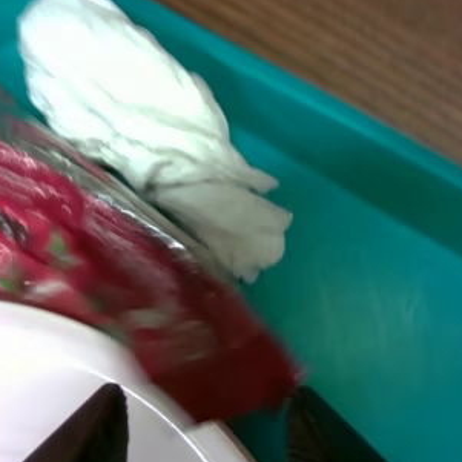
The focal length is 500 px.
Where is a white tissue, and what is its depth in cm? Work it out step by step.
Pixel: (132, 108)
Endpoints: (23, 15), (282, 233)
Size in pixels = √((282 − 23)² + (233 − 15)²) = 339 px
True size ≈ 8.4 cm
Depth = focal length × true size / size in pixels = 500 × 8.4 / 339 = 12.4 cm
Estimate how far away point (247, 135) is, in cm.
14.5
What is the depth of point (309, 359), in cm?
13.8
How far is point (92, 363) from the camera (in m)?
0.126
